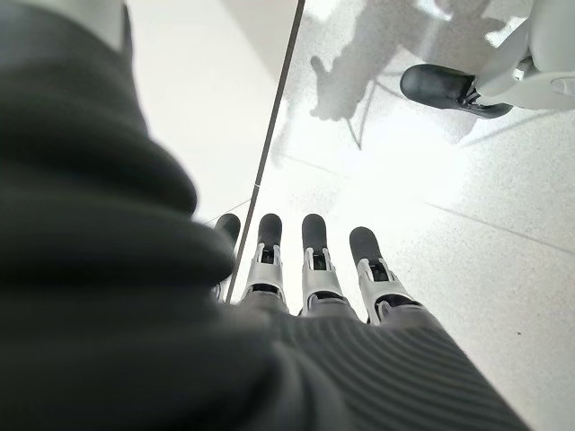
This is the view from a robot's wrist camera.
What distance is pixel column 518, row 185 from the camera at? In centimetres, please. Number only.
48.3

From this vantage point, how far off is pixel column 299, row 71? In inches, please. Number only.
22.4

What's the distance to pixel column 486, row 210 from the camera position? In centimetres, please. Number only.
51.3

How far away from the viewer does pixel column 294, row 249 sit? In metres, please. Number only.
0.675

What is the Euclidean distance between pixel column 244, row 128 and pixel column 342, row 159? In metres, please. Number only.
0.245

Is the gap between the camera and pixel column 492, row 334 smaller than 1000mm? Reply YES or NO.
YES

